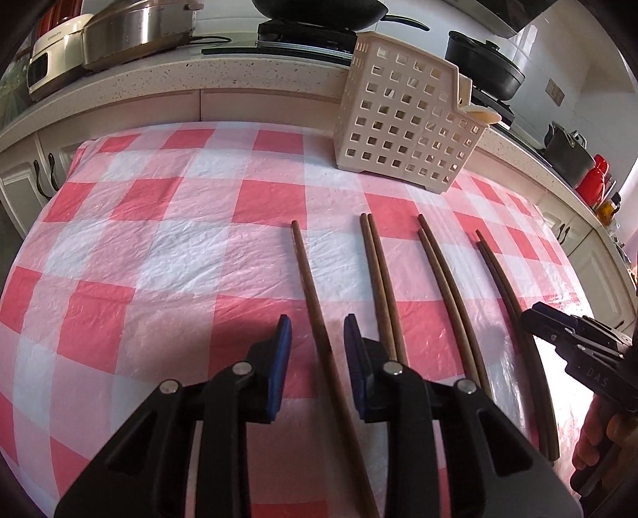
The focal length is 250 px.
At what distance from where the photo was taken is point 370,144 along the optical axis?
0.718 ft

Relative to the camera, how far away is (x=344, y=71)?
0.717ft

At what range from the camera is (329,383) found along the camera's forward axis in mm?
116

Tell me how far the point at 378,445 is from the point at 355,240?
0.140 m

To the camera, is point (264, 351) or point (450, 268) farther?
point (450, 268)

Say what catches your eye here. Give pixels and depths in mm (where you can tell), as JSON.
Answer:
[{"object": "rice cooker", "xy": [135, 31]}, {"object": "white perforated basket", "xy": [403, 119], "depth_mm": 193}, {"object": "red-and-white checked cloth", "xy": [159, 247], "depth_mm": 144}]

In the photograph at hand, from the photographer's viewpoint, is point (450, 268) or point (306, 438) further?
point (450, 268)

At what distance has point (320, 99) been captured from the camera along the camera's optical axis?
0.260 metres

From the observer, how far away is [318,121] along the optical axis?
290 millimetres

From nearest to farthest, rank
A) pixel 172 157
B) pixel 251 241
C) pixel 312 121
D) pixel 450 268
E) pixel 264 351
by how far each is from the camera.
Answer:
pixel 264 351, pixel 251 241, pixel 450 268, pixel 172 157, pixel 312 121

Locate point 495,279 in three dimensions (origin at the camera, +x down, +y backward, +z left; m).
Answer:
(0.016, -0.194, -0.173)

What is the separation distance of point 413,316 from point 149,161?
287 mm

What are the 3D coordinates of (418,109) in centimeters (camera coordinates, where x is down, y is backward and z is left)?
(-14.2, -18.2, -9.4)

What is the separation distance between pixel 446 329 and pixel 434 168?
17.7 cm

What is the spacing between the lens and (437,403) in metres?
0.061

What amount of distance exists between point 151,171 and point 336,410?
253mm

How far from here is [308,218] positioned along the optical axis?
0.188 m

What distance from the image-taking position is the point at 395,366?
7.5 centimetres
